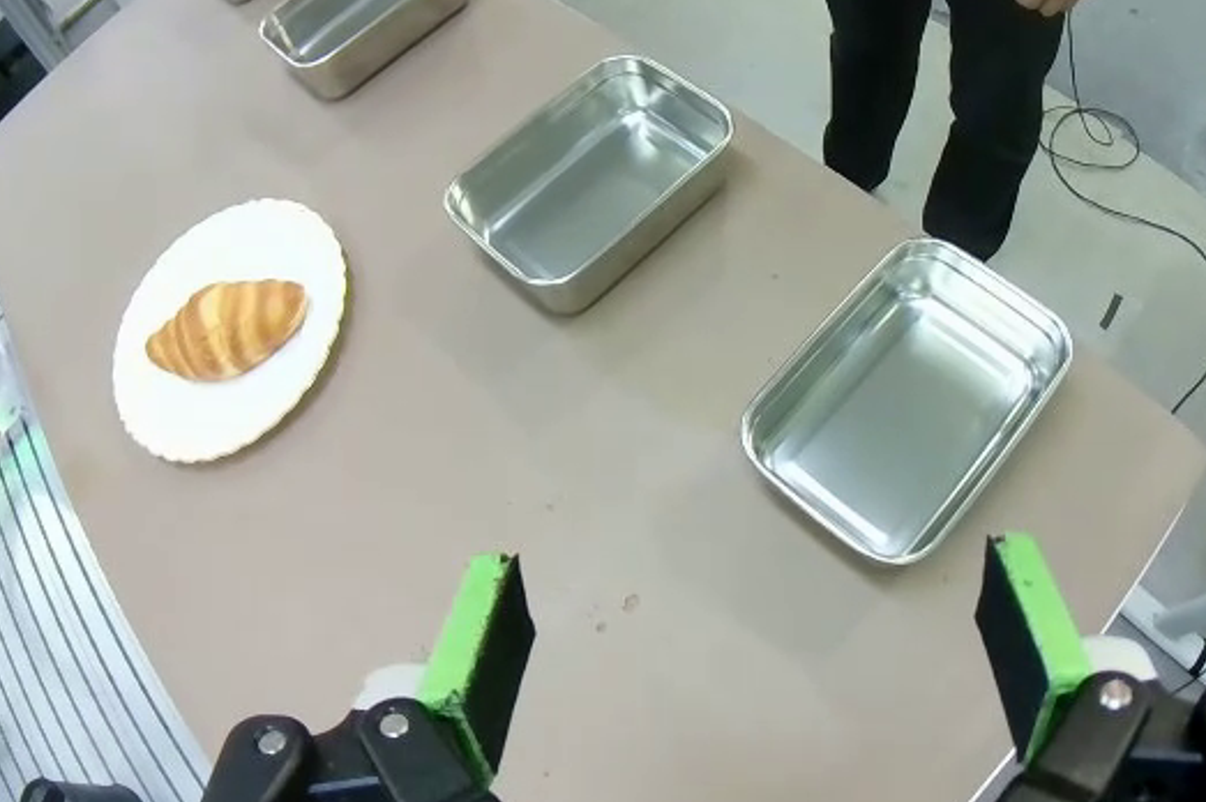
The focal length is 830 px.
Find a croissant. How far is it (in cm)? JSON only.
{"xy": [231, 326], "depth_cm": 52.3}
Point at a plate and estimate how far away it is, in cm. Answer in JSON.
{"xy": [185, 422], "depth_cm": 52.5}
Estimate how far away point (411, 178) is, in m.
0.622
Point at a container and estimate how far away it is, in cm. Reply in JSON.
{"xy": [886, 422], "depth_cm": 50.3}
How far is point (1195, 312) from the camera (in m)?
1.503
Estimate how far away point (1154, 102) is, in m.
1.767
